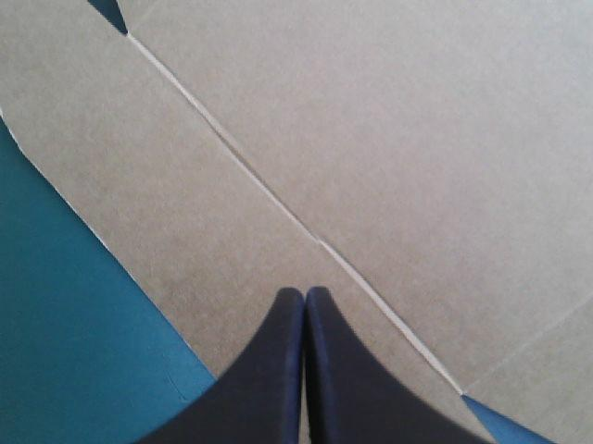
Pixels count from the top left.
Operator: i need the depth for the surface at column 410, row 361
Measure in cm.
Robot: The surface at column 410, row 361 sits about 26 cm away.
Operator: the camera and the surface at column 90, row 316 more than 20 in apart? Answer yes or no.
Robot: No
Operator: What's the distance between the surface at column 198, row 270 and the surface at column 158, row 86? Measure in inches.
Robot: The distance is about 5 in.
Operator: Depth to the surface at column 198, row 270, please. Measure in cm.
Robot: Somewhere near 27 cm.
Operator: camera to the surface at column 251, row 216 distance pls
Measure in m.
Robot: The camera is 0.28 m from the surface at column 251, row 216.
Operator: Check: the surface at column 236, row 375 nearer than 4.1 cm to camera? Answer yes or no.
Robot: No
